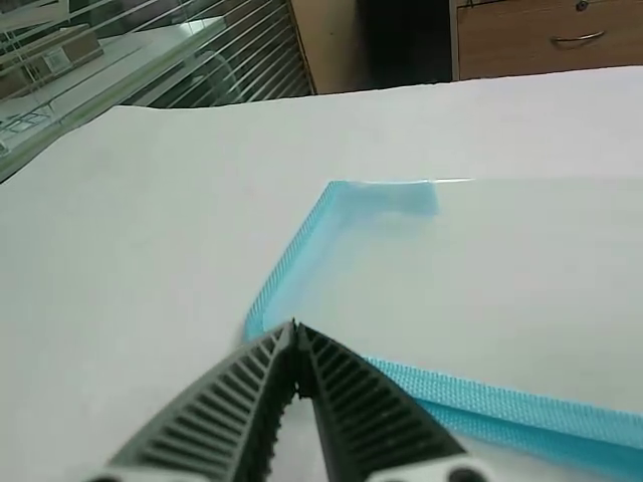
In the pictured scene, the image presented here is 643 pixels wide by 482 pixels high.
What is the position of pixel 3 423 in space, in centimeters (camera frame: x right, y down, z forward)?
(-15.3, 8.7, 21.7)

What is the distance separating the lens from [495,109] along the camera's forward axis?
352mm

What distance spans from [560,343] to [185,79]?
78.6cm

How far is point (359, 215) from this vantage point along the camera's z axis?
28.3 cm

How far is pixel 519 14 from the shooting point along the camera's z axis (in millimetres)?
997

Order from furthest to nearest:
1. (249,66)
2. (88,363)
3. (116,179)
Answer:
(249,66)
(116,179)
(88,363)

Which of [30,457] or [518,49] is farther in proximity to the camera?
[518,49]

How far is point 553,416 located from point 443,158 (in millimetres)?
196

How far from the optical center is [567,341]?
7.05 inches

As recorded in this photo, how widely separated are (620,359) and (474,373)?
52 mm

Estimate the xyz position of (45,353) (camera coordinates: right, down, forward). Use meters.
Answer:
(-0.152, 0.061, 0.250)

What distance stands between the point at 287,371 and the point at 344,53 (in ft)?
4.04

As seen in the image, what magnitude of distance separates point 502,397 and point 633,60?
1.15 m

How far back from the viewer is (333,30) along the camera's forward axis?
1145 mm

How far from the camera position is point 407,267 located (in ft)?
0.77

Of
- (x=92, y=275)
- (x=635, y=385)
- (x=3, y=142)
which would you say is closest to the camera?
(x=635, y=385)

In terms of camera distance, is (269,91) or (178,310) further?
(269,91)

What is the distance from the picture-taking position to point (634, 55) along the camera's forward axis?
1.00 m

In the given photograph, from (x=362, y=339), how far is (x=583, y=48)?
3.595ft

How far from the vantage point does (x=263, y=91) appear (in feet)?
3.07

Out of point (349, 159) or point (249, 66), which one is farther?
point (249, 66)

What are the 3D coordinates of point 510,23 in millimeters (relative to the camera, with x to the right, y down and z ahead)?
(418, -487, 1010)

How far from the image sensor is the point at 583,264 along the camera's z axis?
208 millimetres
